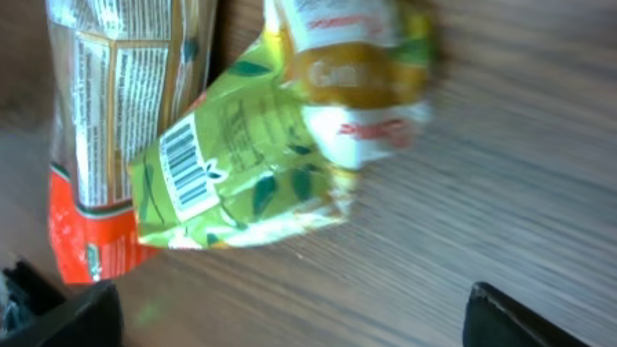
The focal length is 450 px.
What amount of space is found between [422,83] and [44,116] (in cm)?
28.1

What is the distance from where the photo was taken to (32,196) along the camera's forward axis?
37.7 cm

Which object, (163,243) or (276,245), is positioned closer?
(163,243)

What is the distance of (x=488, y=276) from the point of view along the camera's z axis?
0.172 metres

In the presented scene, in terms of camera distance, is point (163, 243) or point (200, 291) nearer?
point (163, 243)

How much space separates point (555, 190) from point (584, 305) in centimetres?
4.3

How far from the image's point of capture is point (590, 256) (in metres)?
0.149

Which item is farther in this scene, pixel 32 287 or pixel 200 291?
pixel 32 287

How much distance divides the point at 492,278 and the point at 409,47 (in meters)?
0.095

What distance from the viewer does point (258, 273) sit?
248 millimetres

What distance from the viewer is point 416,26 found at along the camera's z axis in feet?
0.438

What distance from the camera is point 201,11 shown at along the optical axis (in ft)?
0.537

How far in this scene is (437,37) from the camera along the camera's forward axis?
0.477ft

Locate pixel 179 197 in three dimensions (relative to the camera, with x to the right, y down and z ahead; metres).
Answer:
(-0.048, 0.009, 0.166)

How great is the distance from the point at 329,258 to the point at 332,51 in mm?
124

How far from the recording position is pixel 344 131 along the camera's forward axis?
11.6 cm

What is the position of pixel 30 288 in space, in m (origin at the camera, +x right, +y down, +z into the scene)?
(-0.276, 0.114, 0.438)

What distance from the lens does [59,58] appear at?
161 millimetres

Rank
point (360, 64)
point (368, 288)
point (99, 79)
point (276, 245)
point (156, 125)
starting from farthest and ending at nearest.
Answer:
point (276, 245) > point (368, 288) > point (156, 125) > point (99, 79) > point (360, 64)

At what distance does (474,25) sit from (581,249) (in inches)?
3.19

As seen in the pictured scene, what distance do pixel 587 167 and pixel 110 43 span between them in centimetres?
16.1

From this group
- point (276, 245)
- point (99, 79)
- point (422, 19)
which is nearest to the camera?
point (422, 19)

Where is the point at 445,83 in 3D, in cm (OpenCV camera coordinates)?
(4.6, -3.0, 15.0)
